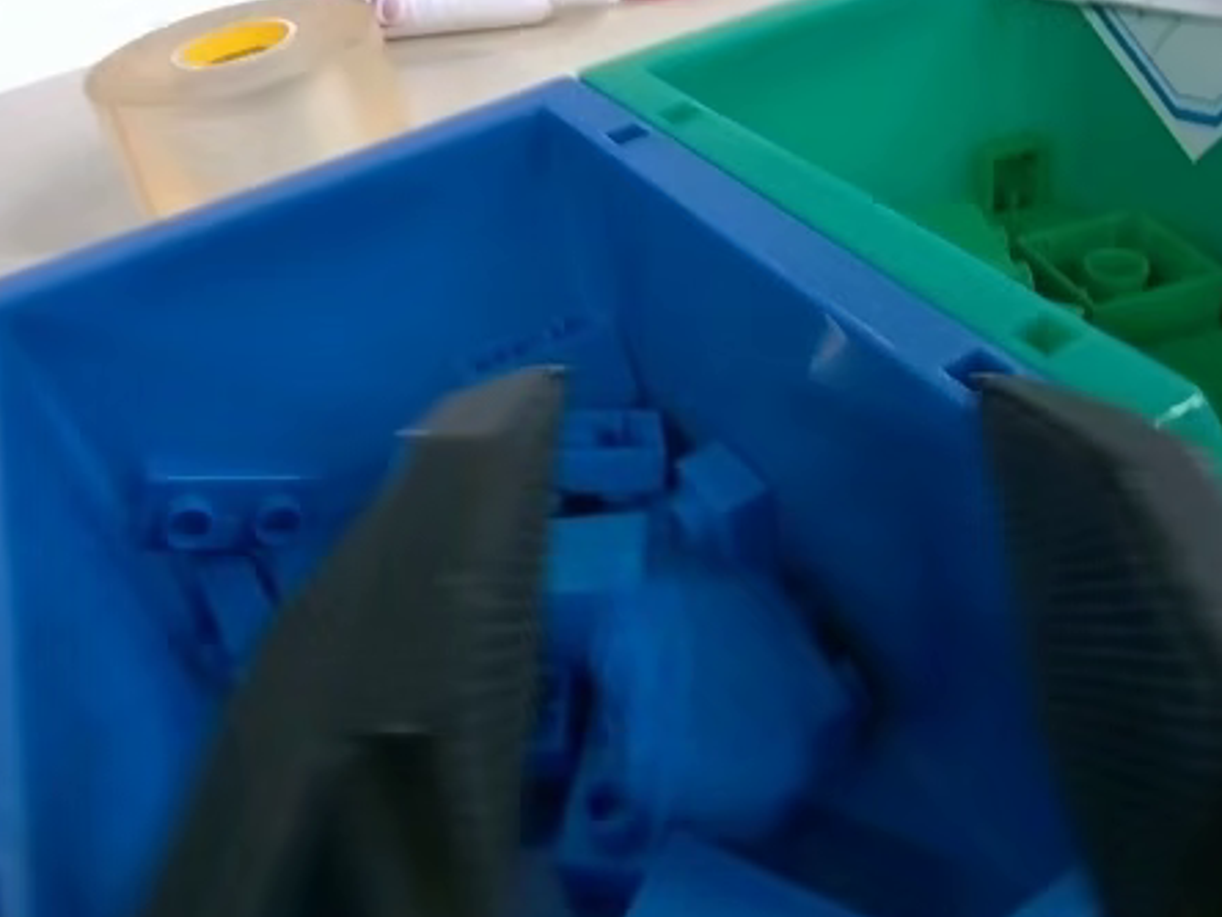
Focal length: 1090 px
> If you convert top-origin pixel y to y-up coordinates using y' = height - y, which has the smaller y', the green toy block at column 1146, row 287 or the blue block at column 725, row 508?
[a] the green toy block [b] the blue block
[b] the blue block
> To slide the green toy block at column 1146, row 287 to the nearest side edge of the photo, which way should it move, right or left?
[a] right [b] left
[a] right
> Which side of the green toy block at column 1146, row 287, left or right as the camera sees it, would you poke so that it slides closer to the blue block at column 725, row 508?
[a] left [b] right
[b] right
